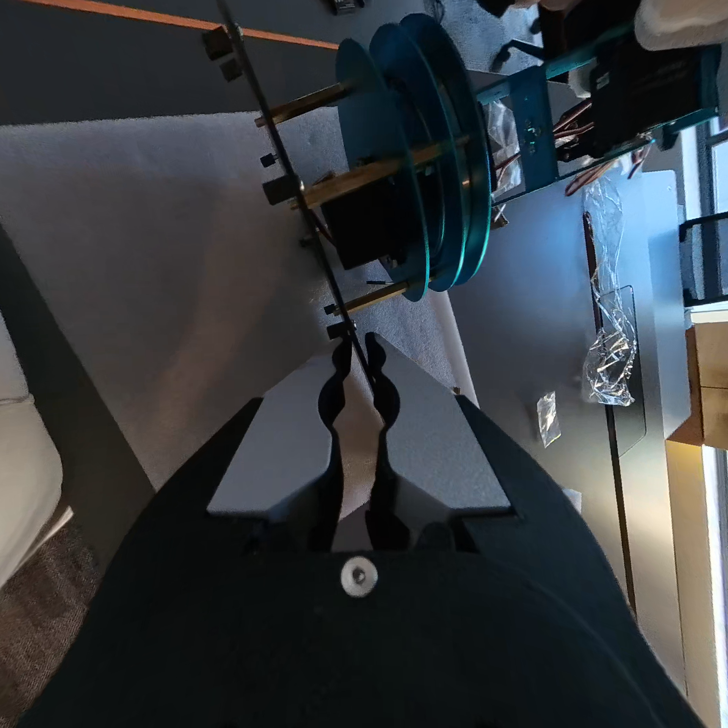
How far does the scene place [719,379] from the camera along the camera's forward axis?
7.059ft

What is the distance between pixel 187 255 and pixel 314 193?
0.129m

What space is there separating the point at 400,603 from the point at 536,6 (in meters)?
3.089

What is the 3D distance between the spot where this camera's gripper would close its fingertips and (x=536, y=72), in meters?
0.185

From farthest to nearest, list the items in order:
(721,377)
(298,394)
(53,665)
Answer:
(721,377) > (53,665) > (298,394)

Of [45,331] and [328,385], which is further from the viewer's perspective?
[45,331]

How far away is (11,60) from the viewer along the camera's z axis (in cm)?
16.2

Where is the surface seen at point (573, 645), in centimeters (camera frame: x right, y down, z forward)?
(2.9, 4.0, 4.3)

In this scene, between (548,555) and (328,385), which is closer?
(548,555)

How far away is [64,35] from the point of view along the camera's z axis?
171 millimetres

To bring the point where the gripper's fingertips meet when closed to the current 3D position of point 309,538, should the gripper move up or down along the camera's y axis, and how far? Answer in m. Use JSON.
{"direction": "down", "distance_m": 0.147}

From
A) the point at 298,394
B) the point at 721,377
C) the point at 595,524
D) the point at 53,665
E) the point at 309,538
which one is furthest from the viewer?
the point at 721,377

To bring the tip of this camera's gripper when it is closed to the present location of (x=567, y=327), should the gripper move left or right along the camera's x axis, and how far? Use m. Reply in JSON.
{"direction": "right", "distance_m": 0.270}

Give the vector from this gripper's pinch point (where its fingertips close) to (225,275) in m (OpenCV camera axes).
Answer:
(-0.095, -0.048, 0.059)

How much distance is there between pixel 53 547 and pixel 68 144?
133.4 cm

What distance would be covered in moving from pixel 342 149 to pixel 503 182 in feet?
0.619

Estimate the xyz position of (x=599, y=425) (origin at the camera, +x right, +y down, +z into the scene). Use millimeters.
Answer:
(347, 91, 450)

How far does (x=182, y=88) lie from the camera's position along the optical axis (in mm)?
197

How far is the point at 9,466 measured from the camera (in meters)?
0.150

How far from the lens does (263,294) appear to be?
225mm

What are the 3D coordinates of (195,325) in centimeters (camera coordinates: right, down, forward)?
(-11.3, -2.6, 20.6)

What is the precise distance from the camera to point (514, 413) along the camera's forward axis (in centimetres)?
36.1

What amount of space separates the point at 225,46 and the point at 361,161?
0.056 metres

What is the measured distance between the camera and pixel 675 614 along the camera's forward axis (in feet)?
1.999

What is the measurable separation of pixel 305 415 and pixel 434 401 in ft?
0.128

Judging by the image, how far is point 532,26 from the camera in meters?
1.872

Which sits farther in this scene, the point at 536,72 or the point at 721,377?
the point at 721,377
